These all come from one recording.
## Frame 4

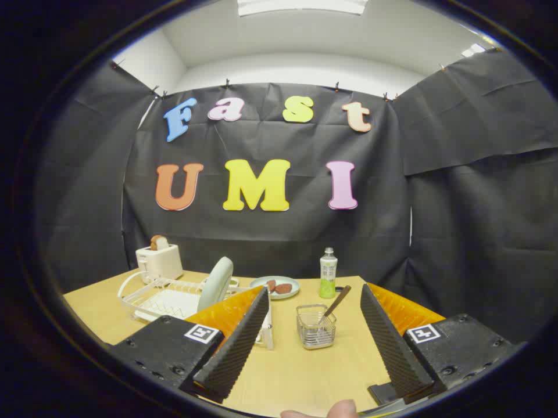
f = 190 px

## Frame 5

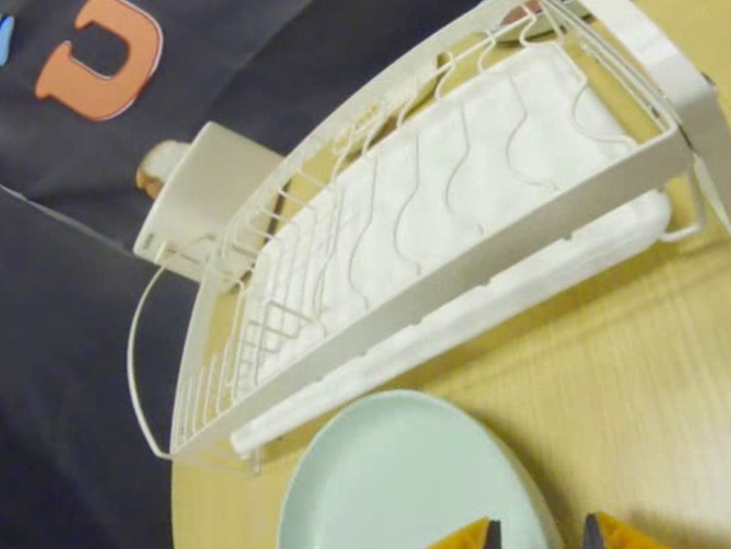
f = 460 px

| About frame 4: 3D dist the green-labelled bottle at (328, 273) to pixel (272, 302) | 226mm |
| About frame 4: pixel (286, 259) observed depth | 950mm |
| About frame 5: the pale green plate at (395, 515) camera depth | 205mm |
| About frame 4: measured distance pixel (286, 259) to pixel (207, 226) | 467mm |
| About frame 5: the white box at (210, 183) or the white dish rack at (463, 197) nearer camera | the white dish rack |
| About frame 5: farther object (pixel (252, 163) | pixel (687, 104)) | pixel (252, 163) |
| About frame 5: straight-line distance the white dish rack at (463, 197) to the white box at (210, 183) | 401mm |
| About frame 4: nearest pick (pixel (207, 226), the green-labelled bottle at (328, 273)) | the green-labelled bottle at (328, 273) |
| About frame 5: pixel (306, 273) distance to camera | 398mm |
